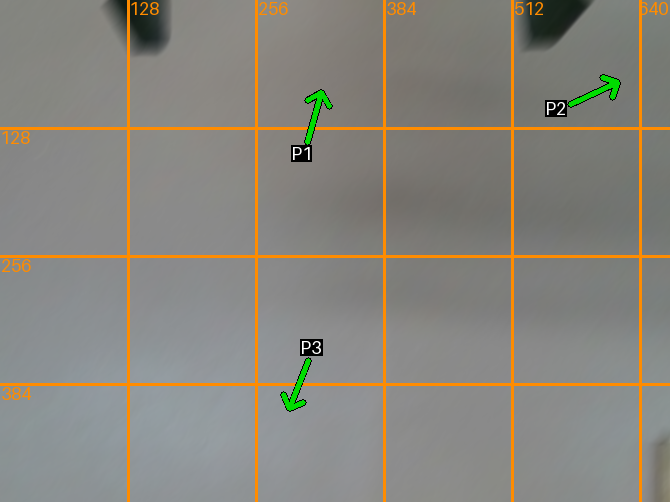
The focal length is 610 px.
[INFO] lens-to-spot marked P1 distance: 641 millimeters
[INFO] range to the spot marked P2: 668 millimeters
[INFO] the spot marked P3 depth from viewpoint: 576 millimeters
